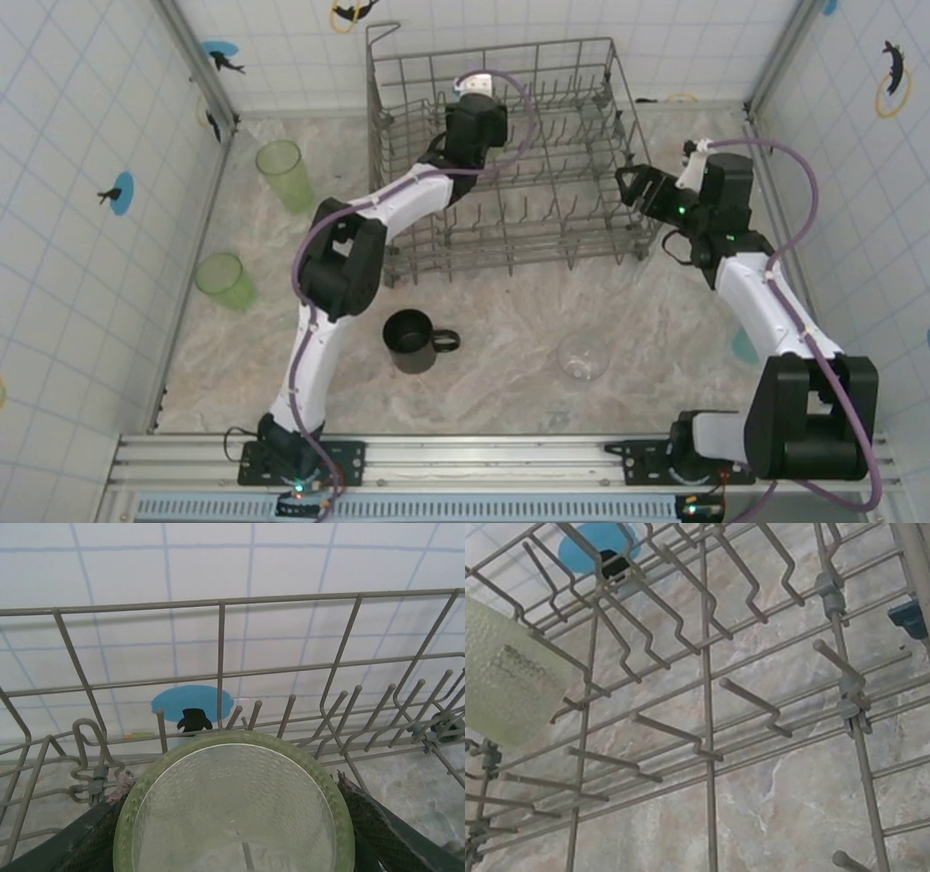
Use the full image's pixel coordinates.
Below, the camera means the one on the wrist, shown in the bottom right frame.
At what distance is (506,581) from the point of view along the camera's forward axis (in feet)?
1.967

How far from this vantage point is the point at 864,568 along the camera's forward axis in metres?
0.370

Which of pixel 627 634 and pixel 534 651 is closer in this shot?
pixel 534 651

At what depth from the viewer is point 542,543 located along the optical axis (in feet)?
1.766

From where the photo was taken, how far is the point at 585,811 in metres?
0.426

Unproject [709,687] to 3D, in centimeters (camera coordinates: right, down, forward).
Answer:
(0.8, -0.6, 39.6)

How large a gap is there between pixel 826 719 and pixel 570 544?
33.3 cm

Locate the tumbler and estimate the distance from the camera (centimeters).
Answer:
(499, 668), 34.8 centimeters

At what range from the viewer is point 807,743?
33.8cm

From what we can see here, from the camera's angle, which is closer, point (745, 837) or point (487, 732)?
point (745, 837)

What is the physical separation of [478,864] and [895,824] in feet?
1.137

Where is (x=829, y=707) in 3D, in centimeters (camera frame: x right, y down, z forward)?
(7.9, 0.6, 34.1)

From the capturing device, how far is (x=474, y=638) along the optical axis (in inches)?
13.30

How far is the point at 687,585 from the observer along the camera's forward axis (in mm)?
487

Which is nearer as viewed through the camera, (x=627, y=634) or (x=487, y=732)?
(x=487, y=732)

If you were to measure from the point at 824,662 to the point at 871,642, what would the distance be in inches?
1.23

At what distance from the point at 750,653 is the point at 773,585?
0.059 metres

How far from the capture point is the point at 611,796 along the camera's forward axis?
1.366 ft
